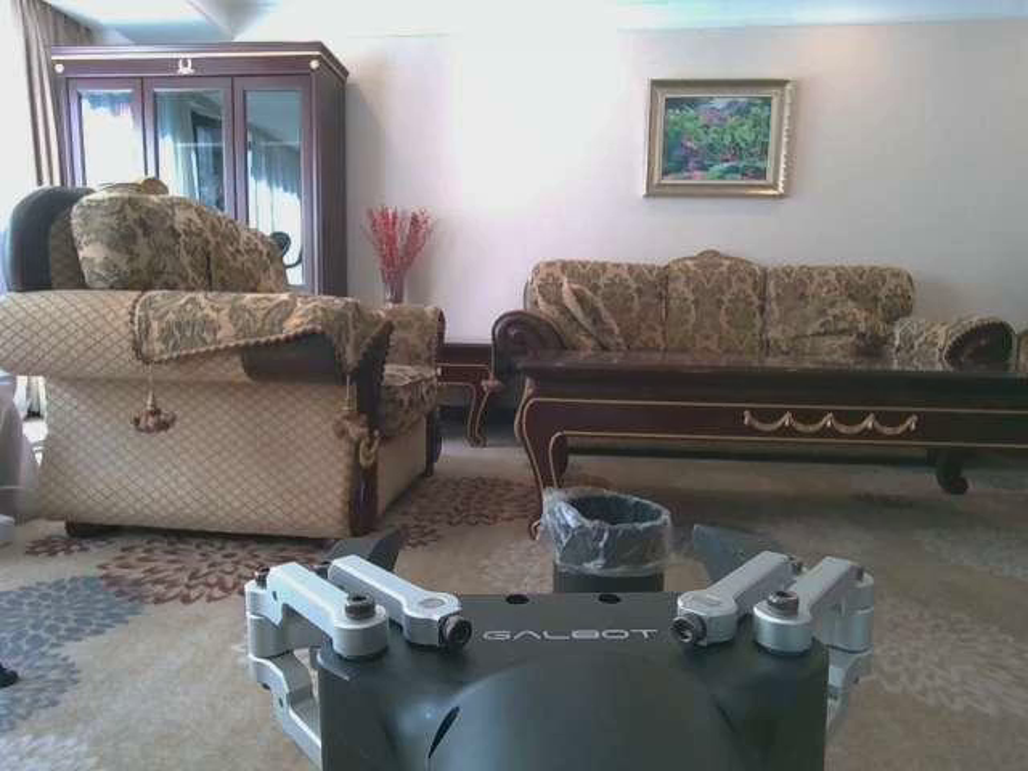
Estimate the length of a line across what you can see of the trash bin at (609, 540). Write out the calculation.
True size ≈ 21.1 cm
Edges: (550, 540), (670, 540)
Size in pixels = 670 − 550 = 120 px
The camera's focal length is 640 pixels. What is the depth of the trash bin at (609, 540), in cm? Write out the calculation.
Depth = focal length × true size / size in pixels = 640 × 21.1 / 120 = 112.5 cm
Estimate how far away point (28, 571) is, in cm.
143.4
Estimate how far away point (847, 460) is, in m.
2.603
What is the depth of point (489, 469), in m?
2.492
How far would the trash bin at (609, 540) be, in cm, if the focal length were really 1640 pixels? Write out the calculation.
Depth = focal length × true size / size in pixels = 1640 × 21.1 / 120 = 288.4 cm
